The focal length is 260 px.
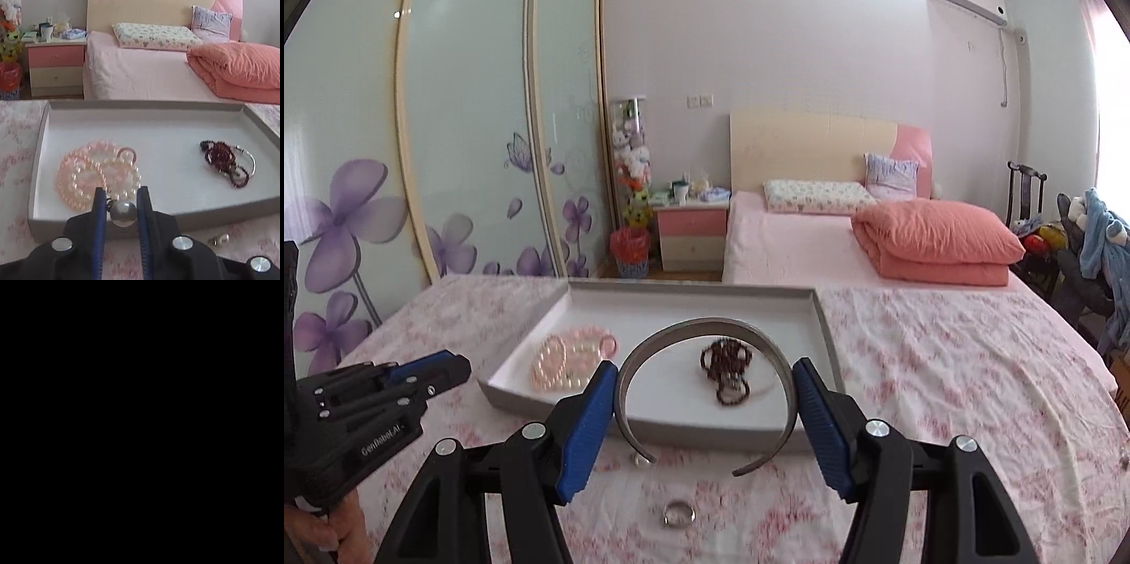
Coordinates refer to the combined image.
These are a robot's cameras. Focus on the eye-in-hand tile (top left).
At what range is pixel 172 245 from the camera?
0.078 metres

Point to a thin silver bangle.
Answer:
[250,159]

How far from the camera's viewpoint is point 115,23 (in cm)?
202.6

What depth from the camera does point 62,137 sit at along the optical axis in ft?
1.105

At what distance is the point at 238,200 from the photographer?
28.0 centimetres

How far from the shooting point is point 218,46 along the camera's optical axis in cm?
136.4

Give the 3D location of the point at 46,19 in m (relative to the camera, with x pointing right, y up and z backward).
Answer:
(-0.797, 1.049, -1.929)

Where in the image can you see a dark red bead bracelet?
[223,157]

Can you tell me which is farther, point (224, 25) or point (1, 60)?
point (224, 25)

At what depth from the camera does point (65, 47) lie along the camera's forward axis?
5.860 feet

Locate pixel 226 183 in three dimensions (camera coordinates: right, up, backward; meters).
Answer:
(0.109, -0.053, -0.303)

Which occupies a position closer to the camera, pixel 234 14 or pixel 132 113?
pixel 132 113

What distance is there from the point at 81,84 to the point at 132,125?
5.678 ft

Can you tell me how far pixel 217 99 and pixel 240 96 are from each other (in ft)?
0.437

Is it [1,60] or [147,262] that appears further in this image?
[1,60]

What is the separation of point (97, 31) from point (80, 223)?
86.44 inches

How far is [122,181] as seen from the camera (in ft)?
0.895

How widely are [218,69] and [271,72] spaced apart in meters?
0.303

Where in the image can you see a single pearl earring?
(123, 213)

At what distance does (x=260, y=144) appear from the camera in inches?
14.89
